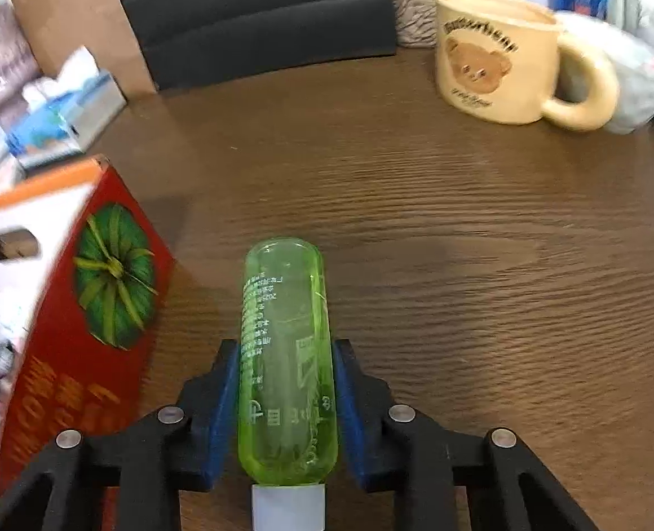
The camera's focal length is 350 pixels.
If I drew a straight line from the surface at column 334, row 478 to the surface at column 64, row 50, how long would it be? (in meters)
0.519

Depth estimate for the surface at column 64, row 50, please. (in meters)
0.285

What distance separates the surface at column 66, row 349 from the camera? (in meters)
0.089

